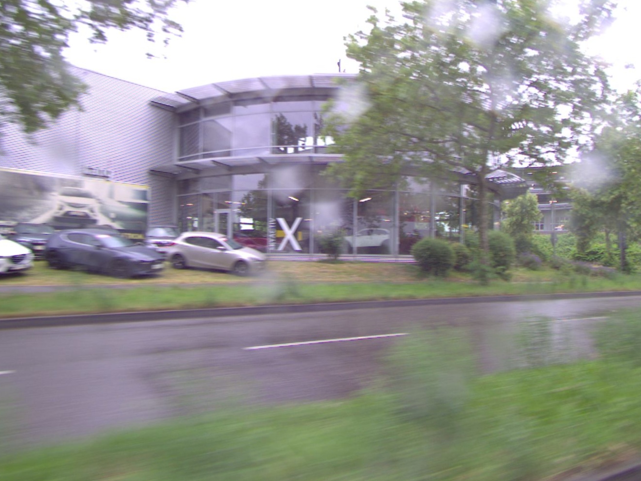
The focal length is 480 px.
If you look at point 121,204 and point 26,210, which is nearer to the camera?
point 26,210

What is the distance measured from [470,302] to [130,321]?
8.61 meters

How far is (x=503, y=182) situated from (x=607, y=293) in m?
16.3

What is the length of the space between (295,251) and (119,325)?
17.1m

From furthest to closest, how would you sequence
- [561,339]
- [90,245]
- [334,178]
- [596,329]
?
[90,245] → [334,178] → [596,329] → [561,339]

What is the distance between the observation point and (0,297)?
9.05 m

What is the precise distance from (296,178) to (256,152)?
6338 mm

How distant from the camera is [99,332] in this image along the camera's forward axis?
29.3ft

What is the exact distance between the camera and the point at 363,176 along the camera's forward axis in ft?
53.1

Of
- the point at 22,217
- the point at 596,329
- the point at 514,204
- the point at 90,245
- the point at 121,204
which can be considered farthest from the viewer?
the point at 514,204

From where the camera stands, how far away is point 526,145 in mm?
17008

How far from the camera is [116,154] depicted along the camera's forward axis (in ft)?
87.3

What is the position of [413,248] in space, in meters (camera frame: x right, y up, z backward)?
(4.23, -0.37, -21.66)

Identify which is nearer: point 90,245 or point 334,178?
point 334,178

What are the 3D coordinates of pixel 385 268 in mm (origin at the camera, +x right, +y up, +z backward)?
(2921, -1212, -21603)

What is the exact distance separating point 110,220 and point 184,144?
257 inches

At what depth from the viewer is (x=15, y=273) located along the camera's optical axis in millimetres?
14968

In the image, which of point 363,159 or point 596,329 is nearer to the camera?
point 596,329

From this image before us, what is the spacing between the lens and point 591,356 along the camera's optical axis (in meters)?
5.31

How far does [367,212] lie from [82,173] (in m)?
32.4

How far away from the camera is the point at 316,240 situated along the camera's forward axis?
2283 cm

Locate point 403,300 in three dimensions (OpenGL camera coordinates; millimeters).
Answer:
(2146, -1501, -12348)

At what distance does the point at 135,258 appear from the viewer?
16.2 m
